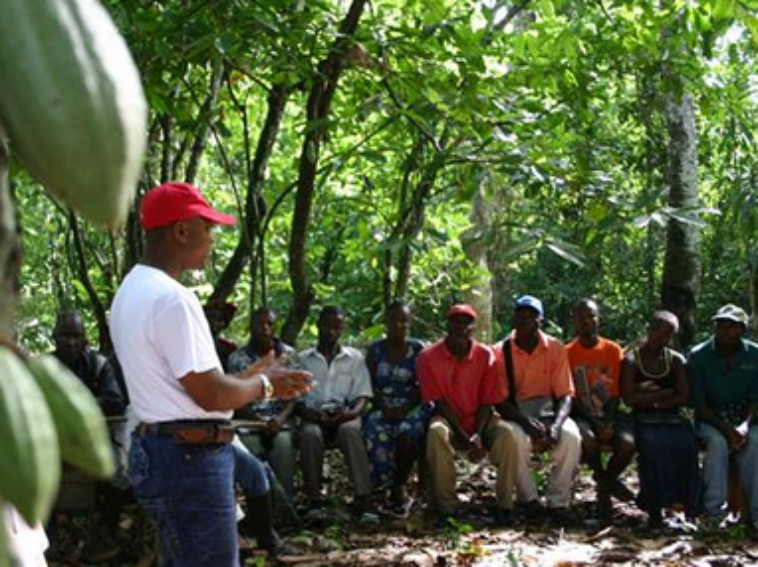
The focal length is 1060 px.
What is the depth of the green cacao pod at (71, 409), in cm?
61.3
